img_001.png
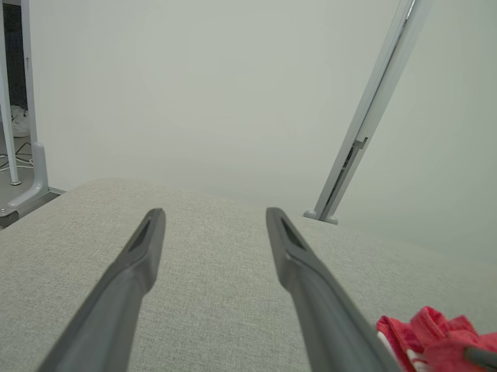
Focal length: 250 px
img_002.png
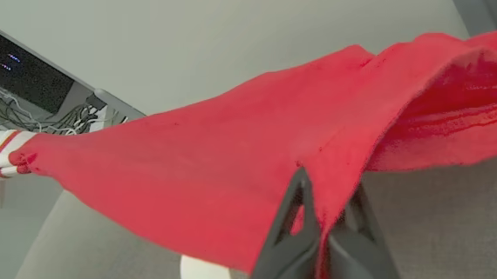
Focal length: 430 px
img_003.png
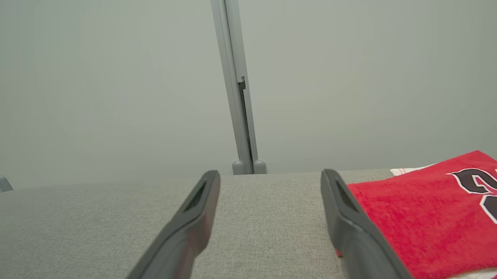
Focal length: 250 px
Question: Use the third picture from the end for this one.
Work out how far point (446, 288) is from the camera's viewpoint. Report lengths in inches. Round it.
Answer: Approx. 15 inches

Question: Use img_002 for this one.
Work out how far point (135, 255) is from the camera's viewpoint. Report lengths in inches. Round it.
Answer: Approx. 17 inches

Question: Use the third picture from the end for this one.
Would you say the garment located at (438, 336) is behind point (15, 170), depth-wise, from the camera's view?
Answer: No

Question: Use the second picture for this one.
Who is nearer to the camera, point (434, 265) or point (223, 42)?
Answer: Point (434, 265)

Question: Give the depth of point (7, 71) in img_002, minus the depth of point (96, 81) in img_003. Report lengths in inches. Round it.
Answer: 44 inches

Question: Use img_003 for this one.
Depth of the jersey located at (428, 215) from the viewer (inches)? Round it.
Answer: Approx. 9 inches

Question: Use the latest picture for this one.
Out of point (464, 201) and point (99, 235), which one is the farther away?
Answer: Point (99, 235)

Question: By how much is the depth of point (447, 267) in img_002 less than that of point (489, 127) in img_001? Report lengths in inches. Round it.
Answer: 21 inches

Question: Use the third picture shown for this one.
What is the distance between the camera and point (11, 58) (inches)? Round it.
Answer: Approx. 32 inches

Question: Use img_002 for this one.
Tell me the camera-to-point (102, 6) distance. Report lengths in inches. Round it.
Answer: Approx. 33 inches

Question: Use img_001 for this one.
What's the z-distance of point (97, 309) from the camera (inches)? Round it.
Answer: Approx. 2 inches

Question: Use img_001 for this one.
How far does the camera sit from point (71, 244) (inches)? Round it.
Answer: Approx. 11 inches

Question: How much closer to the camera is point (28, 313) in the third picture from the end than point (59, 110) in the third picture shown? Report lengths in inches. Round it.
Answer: 26 inches

